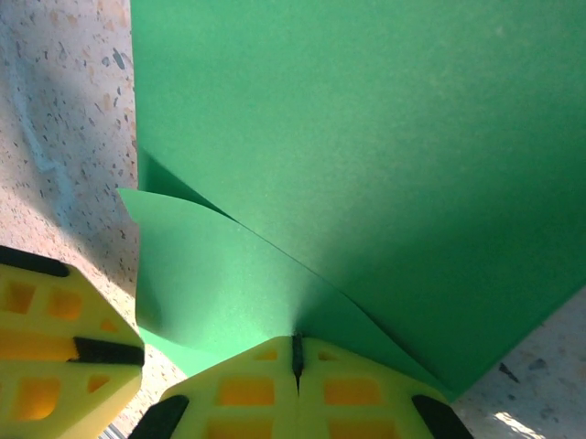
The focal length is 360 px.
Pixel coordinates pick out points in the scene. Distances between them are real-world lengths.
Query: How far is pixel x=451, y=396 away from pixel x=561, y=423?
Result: 18 mm.
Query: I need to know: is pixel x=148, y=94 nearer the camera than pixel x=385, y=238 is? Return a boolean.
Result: False
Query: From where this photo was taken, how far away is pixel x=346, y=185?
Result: 67 mm.
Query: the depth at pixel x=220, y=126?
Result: 78 mm.
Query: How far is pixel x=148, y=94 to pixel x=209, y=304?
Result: 60 mm.
